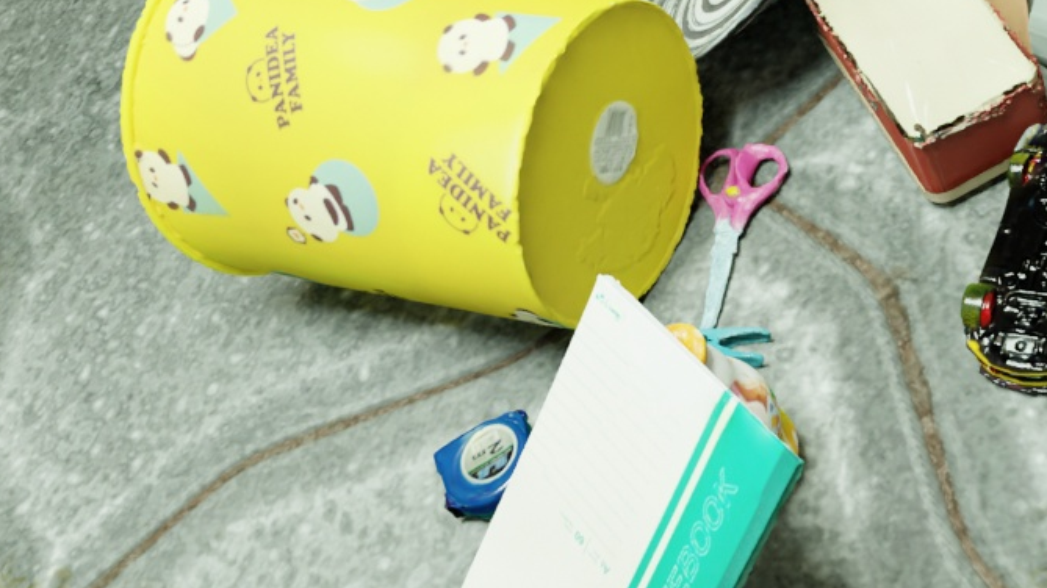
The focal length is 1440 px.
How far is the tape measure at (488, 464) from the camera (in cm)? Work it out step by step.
Edges: (516, 410), (464, 519)
Physical span parallel to the image plane ≈ 6.5 cm
Apparent span = √((516 - 464)² + (519 - 410)²) = 121 px
Depth = focal length × physical span / apparent span = 1440 × 6.5 / 121 = 77.4 cm
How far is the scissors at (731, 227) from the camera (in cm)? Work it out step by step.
Edges: (778, 147), (697, 323)
Physical span parallel to the image plane ≈ 11.2 cm
Apparent span = √((778 - 697)² + (323 - 147)²) = 194 px
Depth = focal length × physical span / apparent span = 1440 × 11.2 / 194 = 83.1 cm
